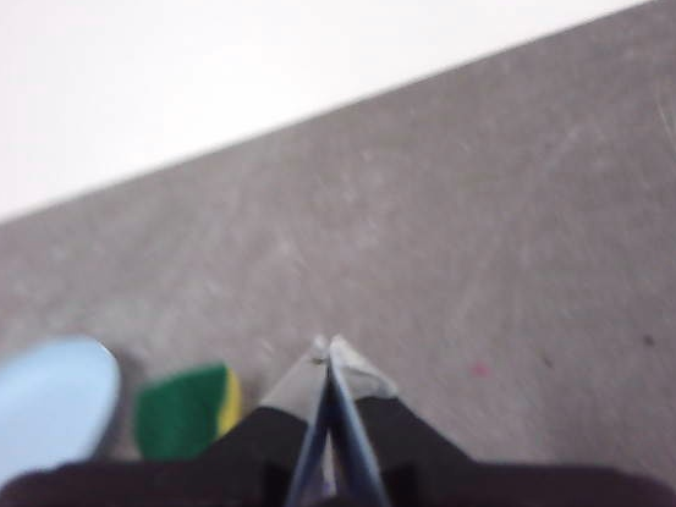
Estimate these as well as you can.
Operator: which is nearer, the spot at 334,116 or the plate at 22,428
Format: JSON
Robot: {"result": "plate at 22,428"}
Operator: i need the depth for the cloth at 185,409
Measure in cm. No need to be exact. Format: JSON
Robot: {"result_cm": 33}
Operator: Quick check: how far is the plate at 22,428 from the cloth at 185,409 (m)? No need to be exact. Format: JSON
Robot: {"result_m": 0.18}
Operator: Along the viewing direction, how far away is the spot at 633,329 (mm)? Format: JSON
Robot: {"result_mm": 308}
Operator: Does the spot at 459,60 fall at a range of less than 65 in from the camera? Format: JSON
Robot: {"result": true}
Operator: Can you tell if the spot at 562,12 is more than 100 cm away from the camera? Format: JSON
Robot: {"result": false}
